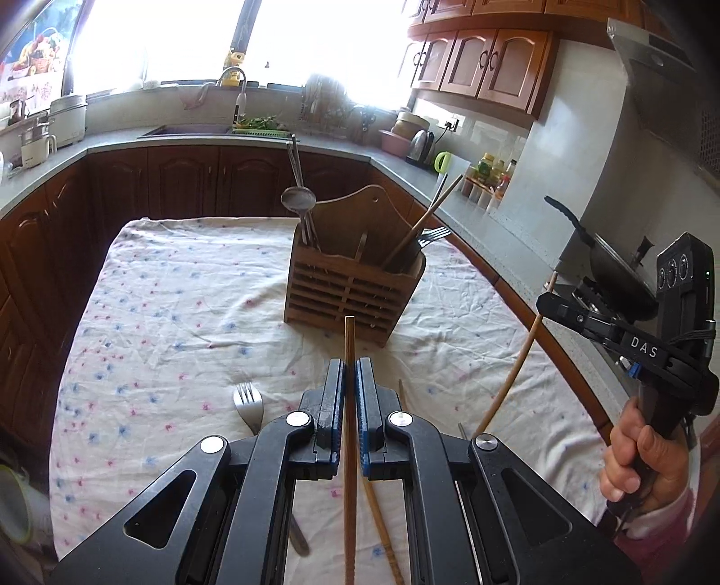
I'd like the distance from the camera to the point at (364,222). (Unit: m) 0.332 metres
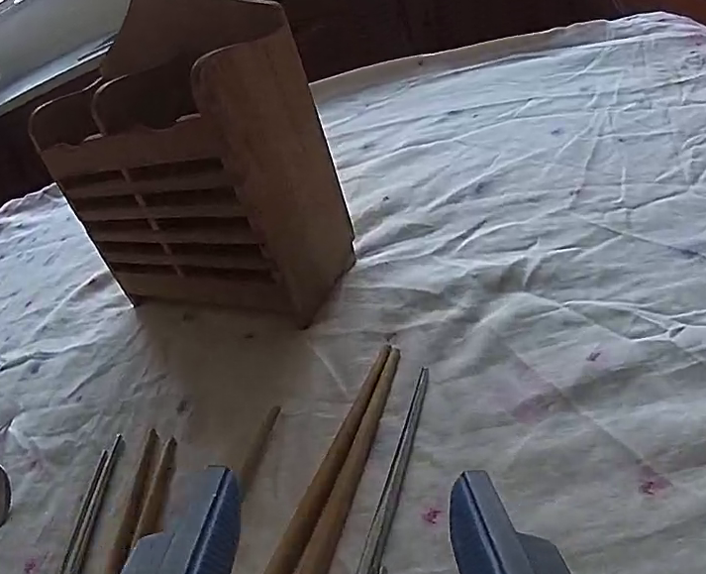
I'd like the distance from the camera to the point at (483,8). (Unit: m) 1.169 metres
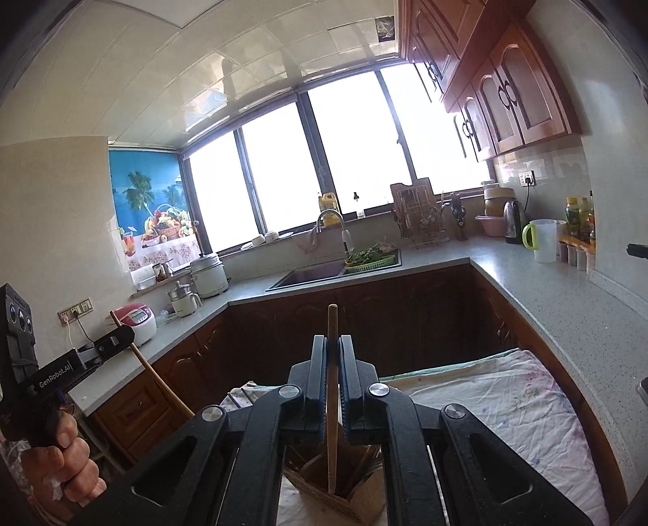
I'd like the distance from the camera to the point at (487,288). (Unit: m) 0.855 metres
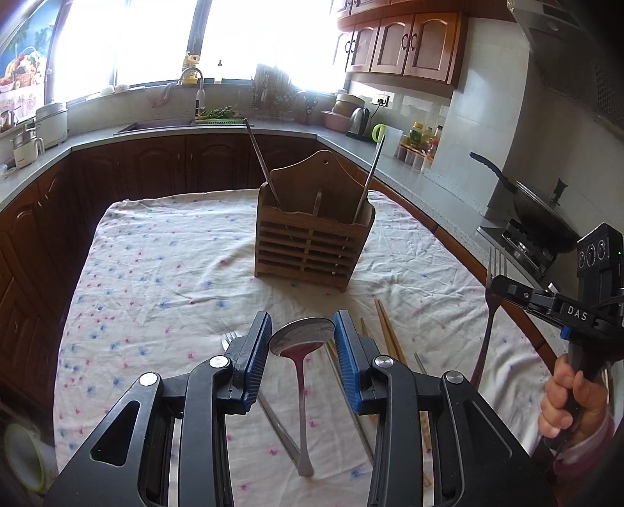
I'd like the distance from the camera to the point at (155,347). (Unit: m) 0.228 metres
